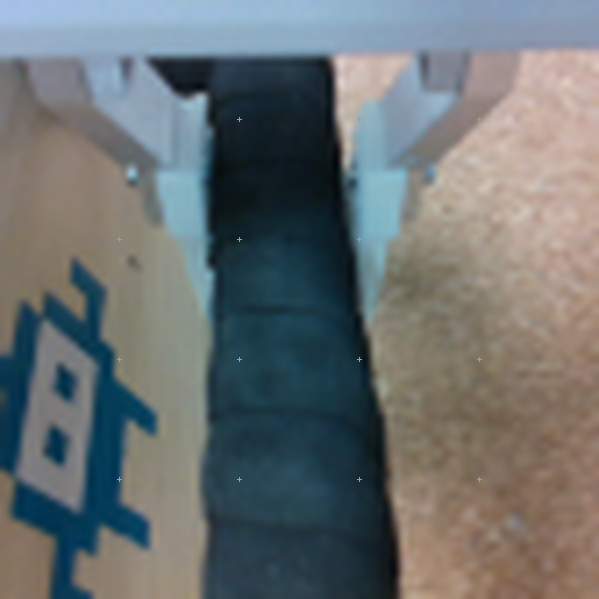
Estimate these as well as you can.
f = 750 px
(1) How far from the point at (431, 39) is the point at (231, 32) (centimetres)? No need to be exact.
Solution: 2
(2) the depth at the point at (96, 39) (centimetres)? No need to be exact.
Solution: 8
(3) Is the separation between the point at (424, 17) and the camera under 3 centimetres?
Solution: no
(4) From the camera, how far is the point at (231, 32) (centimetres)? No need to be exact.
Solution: 8
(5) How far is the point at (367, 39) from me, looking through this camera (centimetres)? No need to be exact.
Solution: 8
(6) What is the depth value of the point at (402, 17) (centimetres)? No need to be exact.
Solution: 8
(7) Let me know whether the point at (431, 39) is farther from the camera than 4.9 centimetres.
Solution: yes
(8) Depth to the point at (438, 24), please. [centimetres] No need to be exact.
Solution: 8
